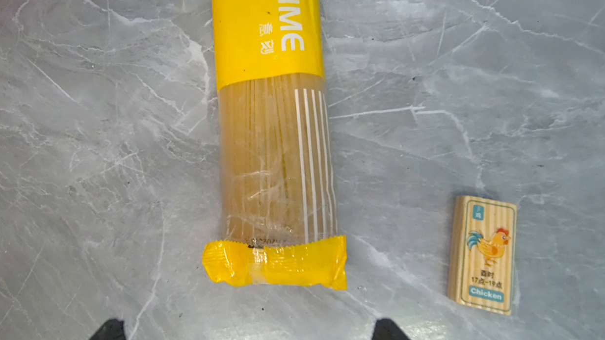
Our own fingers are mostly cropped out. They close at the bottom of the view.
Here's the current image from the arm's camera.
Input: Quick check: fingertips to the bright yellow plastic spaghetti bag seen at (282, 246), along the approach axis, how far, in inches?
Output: 3.3
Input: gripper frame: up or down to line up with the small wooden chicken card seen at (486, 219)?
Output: down
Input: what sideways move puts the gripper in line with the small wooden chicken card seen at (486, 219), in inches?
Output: 5.6 right
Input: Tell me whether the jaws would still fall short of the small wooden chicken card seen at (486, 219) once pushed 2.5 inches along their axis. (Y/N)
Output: Y
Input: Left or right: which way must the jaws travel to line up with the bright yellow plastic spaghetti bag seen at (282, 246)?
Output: right
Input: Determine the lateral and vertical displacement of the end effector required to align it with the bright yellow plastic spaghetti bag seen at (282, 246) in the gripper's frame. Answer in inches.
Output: 0.7 right, 1.8 down
